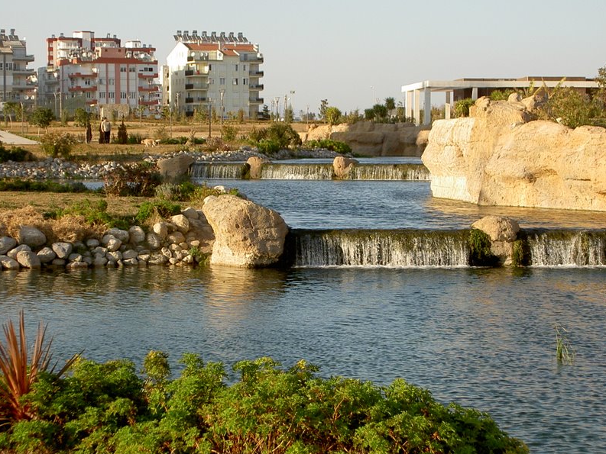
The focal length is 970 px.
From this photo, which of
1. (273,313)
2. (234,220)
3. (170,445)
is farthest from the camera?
(234,220)

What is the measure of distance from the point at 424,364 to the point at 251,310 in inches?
177

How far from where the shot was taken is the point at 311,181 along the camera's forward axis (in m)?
45.5

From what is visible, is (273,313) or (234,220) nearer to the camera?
(273,313)

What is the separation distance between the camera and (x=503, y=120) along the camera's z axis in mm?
30996

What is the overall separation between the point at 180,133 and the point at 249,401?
6670cm

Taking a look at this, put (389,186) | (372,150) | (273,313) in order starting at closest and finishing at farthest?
1. (273,313)
2. (389,186)
3. (372,150)

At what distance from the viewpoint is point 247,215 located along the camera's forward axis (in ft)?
68.0

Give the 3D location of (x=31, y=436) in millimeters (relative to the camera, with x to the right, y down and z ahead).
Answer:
(-2313, 1785, 8244)

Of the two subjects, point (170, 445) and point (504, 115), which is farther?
point (504, 115)

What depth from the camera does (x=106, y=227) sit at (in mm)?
21834

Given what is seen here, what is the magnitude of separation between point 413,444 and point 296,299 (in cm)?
1008

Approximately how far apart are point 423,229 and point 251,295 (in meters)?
6.49

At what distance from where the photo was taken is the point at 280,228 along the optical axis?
21061 mm

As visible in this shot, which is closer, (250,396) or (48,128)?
(250,396)

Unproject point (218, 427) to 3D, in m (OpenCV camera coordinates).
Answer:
(-0.69, 1.65, 7.96)

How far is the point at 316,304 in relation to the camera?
56.5 feet

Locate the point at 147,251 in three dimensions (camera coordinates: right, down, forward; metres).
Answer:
(-3.47, 0.54, 21.53)

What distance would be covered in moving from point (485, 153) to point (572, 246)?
34.1 feet

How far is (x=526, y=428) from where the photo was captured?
33.4ft

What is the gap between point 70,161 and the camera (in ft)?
150

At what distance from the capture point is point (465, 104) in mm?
45531

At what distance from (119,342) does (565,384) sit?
6231mm
